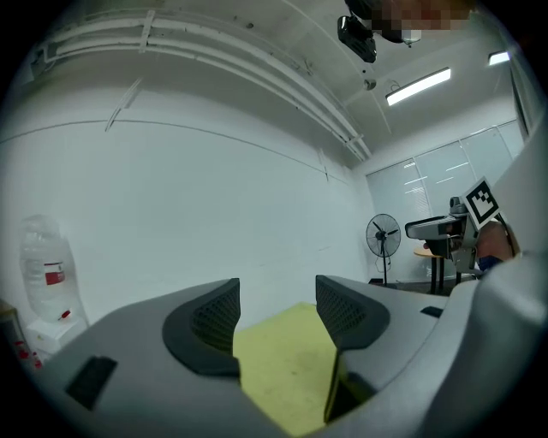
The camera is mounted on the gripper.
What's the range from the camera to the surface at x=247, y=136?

42.6 in

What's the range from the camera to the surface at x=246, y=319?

28.2 in

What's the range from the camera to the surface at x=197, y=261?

25.8 in

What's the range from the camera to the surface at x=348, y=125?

58.9 in

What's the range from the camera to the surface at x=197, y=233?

27.2 in

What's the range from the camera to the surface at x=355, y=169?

101.7 in

